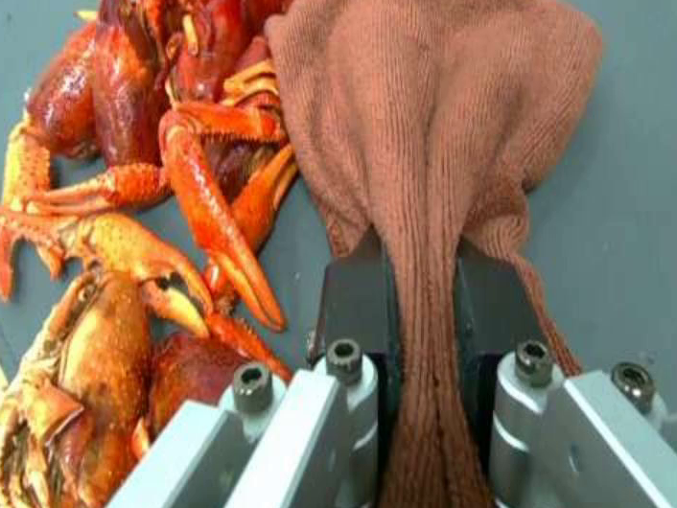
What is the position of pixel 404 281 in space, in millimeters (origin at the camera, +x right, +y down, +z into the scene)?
(15, 5, 108)

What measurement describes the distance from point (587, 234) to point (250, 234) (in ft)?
0.343

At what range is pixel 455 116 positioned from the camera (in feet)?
0.419

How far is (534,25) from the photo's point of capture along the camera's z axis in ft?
0.484

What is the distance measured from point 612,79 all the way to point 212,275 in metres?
0.149

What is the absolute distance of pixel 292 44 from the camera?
0.490 ft

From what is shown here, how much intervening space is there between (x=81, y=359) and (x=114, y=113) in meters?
0.070

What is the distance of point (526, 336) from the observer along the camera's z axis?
0.300 ft

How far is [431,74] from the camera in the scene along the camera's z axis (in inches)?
5.28

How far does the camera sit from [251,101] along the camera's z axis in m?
0.154

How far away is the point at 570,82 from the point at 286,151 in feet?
0.295

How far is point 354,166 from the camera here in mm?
131

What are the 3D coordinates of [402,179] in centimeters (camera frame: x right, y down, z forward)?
(1.6, -1.4, 11.7)

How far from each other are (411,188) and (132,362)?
0.270ft

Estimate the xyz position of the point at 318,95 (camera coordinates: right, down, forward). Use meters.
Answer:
(-0.006, -0.037, 0.145)

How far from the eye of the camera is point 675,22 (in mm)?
168

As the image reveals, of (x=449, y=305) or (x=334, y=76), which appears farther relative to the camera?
(x=334, y=76)

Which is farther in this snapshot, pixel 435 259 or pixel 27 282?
pixel 27 282

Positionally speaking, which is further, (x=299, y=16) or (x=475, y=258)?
(x=299, y=16)

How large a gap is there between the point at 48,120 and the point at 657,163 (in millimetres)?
213

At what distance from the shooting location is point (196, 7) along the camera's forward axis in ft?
0.552
